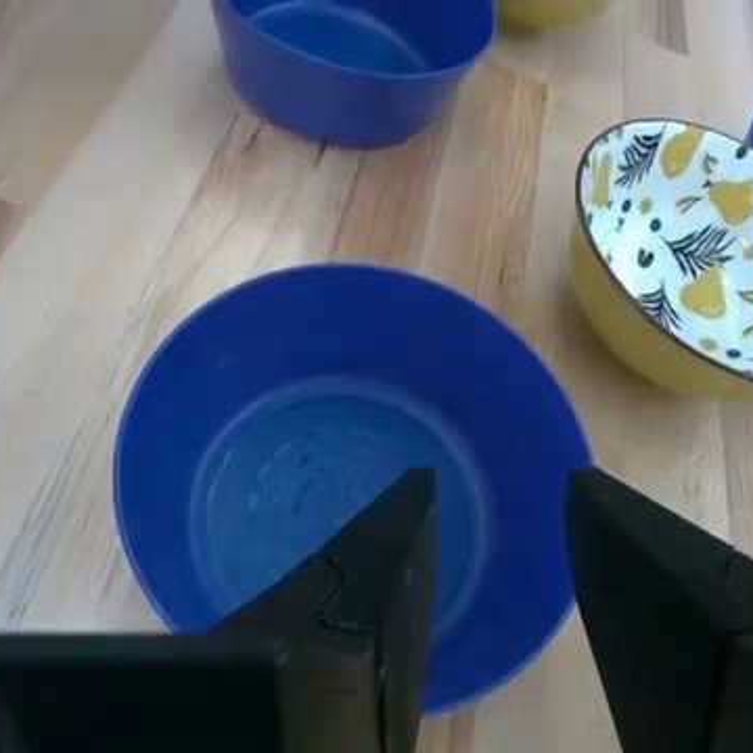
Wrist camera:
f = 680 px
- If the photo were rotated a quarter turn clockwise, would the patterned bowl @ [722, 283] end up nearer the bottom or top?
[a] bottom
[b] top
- a
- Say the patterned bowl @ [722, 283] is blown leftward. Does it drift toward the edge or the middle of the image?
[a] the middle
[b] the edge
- a
